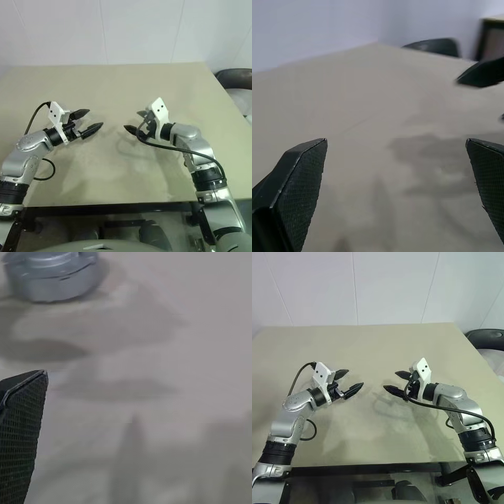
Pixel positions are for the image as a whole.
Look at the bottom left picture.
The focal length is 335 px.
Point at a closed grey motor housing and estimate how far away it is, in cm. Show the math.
Position in the image: (55, 267)
Opposite edges: (5, 274), (98, 263)
Apparent span = √((98 − 5)² + (274 − 263)²) = 94 px
True span ≈ 8.2 cm
Distance from the camera = focal length × true span / apparent span = 335 × 8.2 / 94 = 29.2 cm
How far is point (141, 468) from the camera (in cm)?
18.1
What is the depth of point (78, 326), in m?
0.279
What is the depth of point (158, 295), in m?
0.307
